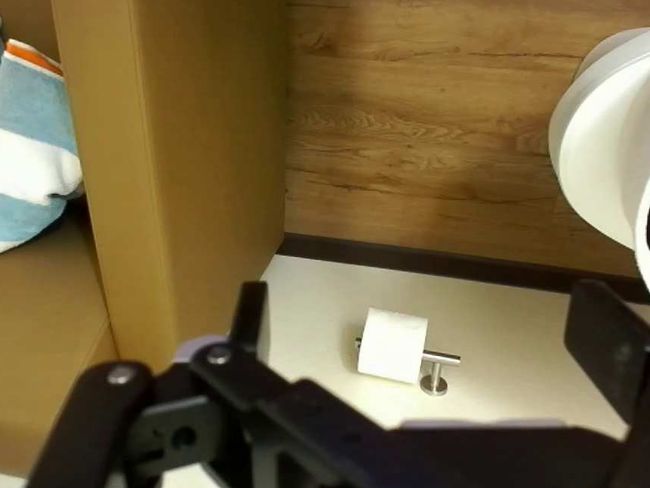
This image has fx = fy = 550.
Prompt: Depth reading at the striped towel @ [32, 148]? Roughly is fine.
Response: about 80 cm

Prompt: I'm wondering how far the point at [385, 184] is from the striped towel @ [32, 148]. Roughly is fine.
Response: about 80 cm

Prompt: What depth would a depth sensor at the camera report for the paper roll @ [392, 344]? Roughly is fine.
Response: about 94 cm

Prompt: Going by depth from the camera, is the point at [105, 386] the nearer one relative to the point at [468, 41]?
Response: yes

Prompt: Is the point at [143, 467] more in the foreground than the point at [466, 76]?
Response: yes

Prompt: Quick sanity check: the point at [288, 225] more than 300 cm out from the camera?
Response: no

Prompt: Calculate the distance from the paper roll @ [392, 344] to the point at [288, 225]. Roughly is fine.
Response: about 61 cm

Prompt: Need to know how much deeper the point at [385, 184] is than the point at [66, 432]. Roughly is fine.
Response: about 127 cm

